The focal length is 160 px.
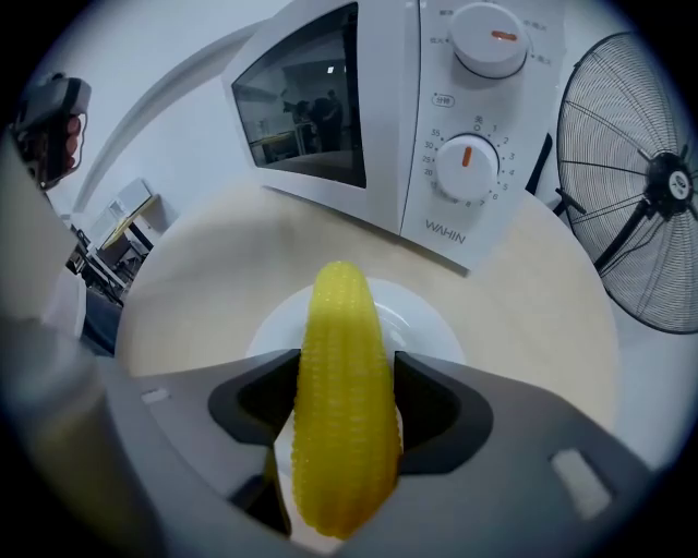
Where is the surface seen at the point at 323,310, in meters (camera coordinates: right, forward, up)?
(-0.015, 0.096, -0.022)

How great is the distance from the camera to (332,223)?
211 millimetres

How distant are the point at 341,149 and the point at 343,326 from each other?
0.16 meters

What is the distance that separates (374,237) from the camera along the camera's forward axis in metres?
0.19

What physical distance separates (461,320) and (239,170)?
0.71 meters

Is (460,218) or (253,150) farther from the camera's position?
(253,150)

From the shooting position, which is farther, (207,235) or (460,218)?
(207,235)

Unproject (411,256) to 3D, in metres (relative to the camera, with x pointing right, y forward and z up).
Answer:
(0.067, 0.167, 0.018)

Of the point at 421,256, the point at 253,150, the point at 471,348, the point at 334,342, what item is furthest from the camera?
the point at 253,150

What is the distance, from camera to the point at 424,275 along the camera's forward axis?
15.3 centimetres

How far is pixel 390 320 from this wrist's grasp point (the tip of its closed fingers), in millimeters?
46

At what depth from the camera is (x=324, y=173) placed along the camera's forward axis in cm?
18.1

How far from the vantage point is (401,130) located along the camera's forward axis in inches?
3.46

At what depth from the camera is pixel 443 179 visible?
0.09 meters

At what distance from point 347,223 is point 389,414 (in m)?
0.20

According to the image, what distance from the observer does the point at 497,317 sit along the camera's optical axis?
11.9cm

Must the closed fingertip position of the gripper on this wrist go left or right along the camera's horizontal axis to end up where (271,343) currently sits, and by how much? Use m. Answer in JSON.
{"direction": "left", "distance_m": 0.057}

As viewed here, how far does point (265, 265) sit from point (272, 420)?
154mm

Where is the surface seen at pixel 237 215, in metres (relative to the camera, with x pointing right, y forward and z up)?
(-0.205, 0.260, 0.108)

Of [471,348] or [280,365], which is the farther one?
[471,348]

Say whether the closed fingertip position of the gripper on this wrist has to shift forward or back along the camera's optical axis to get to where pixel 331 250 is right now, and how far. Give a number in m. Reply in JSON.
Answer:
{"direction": "forward", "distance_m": 0.075}

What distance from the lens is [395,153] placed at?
0.11 meters

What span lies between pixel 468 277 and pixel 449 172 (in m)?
0.11

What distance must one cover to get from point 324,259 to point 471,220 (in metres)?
0.14

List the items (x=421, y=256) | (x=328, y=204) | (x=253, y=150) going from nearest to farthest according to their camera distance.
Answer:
(x=421, y=256) → (x=328, y=204) → (x=253, y=150)

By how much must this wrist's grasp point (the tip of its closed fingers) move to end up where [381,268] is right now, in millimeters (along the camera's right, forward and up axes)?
(39, 55, 58)

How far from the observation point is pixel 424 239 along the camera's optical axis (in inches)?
5.76
